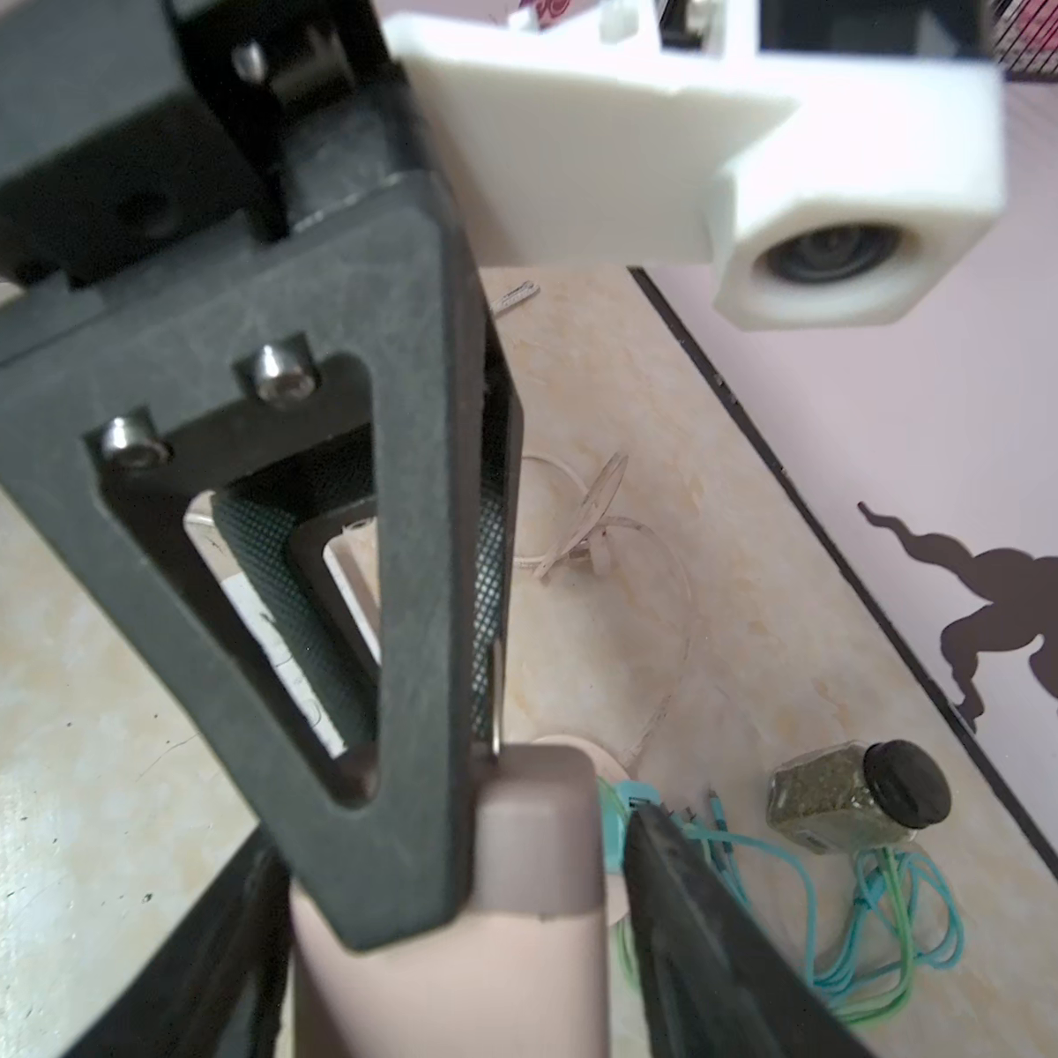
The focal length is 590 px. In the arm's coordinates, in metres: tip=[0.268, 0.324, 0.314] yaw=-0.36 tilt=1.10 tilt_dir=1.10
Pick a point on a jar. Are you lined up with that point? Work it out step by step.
Jar: pixel (846, 804)
Where the gripper would land if it went straight down: (452, 840)
Offset right in the picture ~ 0.289 m
Offset up in the picture ~ 0.053 m
Picture right, in the arm's axes = (cos(yaw), sin(yaw)) = (cos(-0.36), sin(-0.36)) = (0.936, -0.352)
Picture up, in the arm's axes = (-sin(yaw), cos(yaw)) = (0.352, 0.936)
Move = offset right * picture right + offset up * picture up = 0.289 * (0.936, -0.352) + 0.053 * (0.352, 0.936) = (0.289, -0.052) m
Goal = tip + move = (0.268, 0.324) + (0.289, -0.052) = (0.557, 0.272) m
Distance to move = sqrt(0.289**2 + (-0.052)**2) = 0.294 m
Lined up (within 0.02 m)? 0.294 >= 0.02, so no
